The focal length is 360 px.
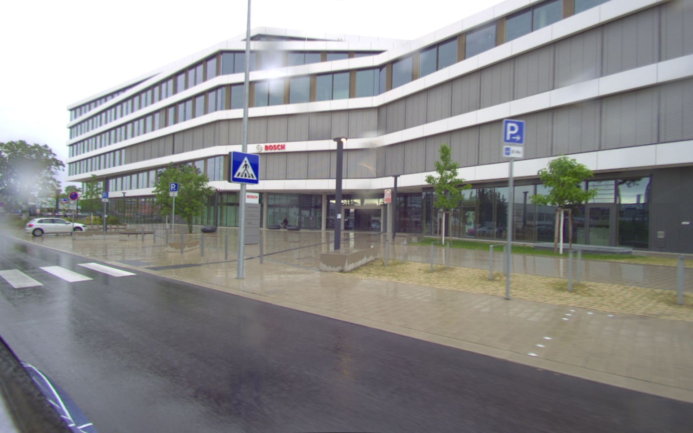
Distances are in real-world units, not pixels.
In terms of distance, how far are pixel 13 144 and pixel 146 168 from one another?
23.5 metres

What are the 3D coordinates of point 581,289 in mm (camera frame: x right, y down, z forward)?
(4924, 1472, 7388)

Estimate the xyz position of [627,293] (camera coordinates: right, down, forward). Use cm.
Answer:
(554, 147, 697)

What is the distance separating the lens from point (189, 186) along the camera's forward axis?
1239 inches

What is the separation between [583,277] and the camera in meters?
8.78

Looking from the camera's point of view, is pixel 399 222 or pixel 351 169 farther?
pixel 399 222

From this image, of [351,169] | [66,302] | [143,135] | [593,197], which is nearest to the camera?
[593,197]

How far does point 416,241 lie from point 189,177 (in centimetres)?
2063

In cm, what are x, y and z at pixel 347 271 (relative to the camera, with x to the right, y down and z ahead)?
(16, 149, 983)

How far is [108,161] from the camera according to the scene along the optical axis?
6932cm

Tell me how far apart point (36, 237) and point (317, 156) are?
2573cm

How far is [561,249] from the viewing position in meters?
16.1

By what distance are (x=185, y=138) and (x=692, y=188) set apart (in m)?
51.7

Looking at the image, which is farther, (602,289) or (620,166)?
(620,166)

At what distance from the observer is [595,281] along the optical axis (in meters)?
8.35

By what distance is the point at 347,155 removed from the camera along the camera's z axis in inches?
1529

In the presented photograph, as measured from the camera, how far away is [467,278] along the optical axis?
8815 mm

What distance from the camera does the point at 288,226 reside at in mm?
44193

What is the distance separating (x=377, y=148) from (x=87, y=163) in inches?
2824

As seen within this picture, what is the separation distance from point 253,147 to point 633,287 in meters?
39.7

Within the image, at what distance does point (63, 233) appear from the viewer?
29.8 metres

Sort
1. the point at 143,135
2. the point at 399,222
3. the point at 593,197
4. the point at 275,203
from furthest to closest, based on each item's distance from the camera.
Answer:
1. the point at 143,135
2. the point at 275,203
3. the point at 399,222
4. the point at 593,197

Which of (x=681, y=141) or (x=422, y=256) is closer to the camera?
(x=422, y=256)
